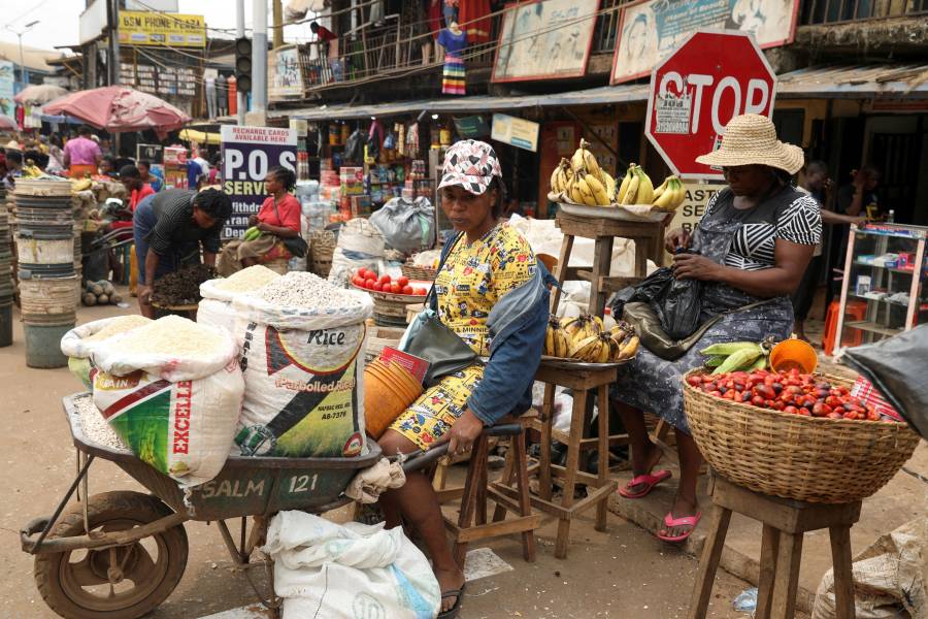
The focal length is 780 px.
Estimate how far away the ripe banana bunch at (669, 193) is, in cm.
457.4
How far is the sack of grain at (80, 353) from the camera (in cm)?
289.6
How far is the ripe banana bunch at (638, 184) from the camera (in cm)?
453.5
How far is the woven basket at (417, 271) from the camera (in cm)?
679.3
